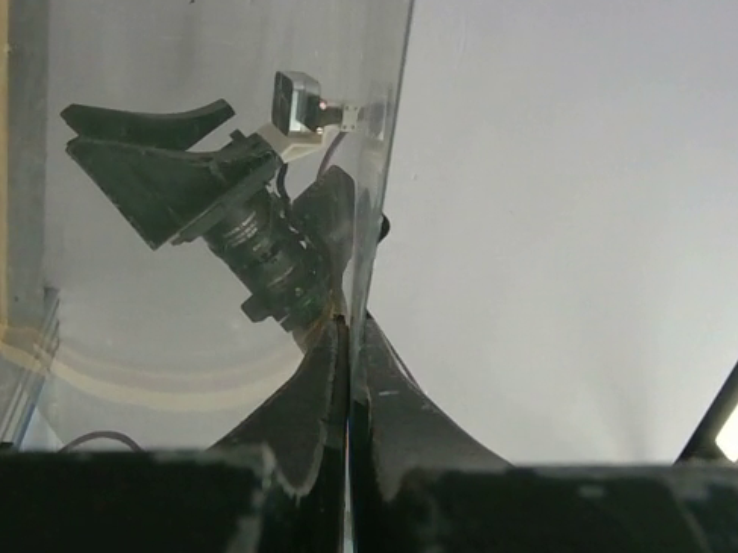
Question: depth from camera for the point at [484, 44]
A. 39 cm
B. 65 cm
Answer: B

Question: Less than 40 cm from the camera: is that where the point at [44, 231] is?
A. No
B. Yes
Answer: A

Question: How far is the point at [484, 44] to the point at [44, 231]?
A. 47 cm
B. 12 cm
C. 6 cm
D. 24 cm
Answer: A

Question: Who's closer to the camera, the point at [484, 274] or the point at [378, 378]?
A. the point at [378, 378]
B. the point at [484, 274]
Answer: A

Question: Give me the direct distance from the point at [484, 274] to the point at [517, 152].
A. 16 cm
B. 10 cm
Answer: A

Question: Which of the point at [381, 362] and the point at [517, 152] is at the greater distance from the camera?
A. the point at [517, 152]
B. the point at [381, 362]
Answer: A

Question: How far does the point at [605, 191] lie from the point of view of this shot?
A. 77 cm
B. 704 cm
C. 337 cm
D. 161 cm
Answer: A

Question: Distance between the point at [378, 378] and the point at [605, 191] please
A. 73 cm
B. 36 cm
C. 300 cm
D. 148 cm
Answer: A

